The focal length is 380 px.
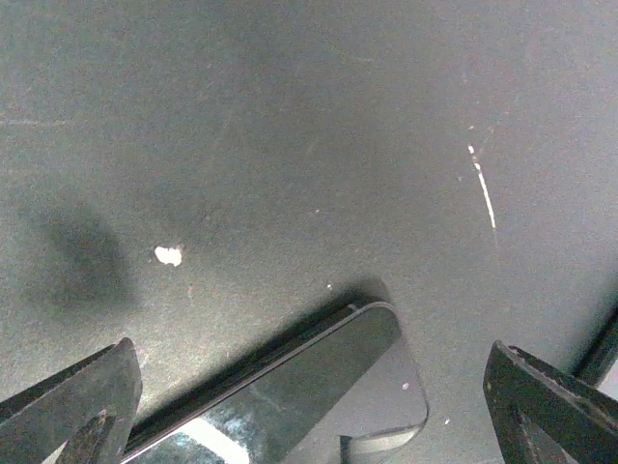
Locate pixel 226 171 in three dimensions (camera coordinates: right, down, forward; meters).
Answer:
(-0.025, -0.019, 0.116)

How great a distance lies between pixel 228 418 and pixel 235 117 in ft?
0.322

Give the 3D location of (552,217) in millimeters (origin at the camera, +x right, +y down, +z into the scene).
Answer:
(121, -9, 187)

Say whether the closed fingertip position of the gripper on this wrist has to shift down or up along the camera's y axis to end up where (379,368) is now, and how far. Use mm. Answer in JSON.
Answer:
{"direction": "down", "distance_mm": 21}

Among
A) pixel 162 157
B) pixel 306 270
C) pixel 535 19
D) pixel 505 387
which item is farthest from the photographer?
pixel 535 19

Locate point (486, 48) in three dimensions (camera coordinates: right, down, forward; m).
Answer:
(0.069, -0.073, 0.148)

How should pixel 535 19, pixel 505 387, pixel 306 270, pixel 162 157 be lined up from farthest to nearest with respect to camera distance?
1. pixel 535 19
2. pixel 306 270
3. pixel 162 157
4. pixel 505 387

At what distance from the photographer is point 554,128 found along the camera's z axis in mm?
174

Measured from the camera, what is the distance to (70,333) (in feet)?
0.347

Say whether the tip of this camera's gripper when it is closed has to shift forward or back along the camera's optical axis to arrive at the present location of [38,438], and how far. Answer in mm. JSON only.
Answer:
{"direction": "back", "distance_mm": 33}

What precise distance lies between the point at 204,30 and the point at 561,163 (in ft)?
0.560

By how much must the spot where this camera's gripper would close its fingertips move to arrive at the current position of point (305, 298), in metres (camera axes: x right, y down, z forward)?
(-0.002, -0.010, 0.041)

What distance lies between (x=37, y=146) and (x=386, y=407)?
0.509 feet

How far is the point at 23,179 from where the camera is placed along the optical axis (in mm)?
94

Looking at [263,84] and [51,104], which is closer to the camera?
[51,104]

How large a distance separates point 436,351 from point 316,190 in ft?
0.317

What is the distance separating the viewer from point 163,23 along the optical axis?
0.101m

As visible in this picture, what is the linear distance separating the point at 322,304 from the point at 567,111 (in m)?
0.148

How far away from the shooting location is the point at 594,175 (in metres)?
0.195

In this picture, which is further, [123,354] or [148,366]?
[148,366]

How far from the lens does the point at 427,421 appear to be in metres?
0.178

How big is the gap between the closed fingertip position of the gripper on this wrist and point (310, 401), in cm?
5.6

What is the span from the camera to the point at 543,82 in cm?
16.5

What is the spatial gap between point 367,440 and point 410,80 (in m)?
0.147

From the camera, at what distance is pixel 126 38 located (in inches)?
3.85

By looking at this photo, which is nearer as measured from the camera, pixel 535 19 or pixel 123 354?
pixel 123 354

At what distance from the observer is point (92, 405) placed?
0.249 feet
